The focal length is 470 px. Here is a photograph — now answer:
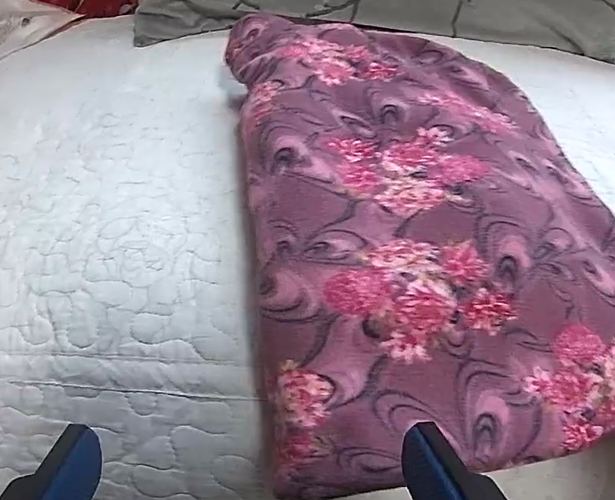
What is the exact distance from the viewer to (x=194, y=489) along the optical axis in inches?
6.51

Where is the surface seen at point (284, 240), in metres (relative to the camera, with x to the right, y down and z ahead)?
(-0.010, -0.004, 0.192)

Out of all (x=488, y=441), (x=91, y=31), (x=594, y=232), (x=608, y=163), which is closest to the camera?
(x=488, y=441)

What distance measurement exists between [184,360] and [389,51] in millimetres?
240

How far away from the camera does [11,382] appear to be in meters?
0.182

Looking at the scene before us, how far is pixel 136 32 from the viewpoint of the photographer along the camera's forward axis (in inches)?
16.88

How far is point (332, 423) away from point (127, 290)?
121mm

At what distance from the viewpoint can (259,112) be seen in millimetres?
247

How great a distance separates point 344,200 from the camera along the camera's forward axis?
0.669 feet

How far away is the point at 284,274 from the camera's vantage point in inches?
7.24

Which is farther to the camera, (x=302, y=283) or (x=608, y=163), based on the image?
(x=608, y=163)

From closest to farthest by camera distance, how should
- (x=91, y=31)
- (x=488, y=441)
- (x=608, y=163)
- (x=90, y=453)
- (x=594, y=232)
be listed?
(x=90, y=453) < (x=488, y=441) < (x=594, y=232) < (x=608, y=163) < (x=91, y=31)

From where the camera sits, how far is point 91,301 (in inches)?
8.27

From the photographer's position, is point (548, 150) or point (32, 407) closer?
point (32, 407)

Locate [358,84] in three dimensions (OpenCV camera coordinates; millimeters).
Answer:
(32, -98, 264)

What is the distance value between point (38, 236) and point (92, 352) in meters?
0.091

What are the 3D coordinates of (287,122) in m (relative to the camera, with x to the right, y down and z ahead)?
(-0.009, -0.066, 0.234)

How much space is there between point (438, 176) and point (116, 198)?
17.9 cm

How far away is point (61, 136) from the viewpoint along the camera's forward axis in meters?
0.306

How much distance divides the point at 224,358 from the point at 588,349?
162mm

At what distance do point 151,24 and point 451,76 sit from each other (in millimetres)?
314

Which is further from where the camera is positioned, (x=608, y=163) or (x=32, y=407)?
(x=608, y=163)

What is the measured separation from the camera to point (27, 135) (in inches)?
12.15
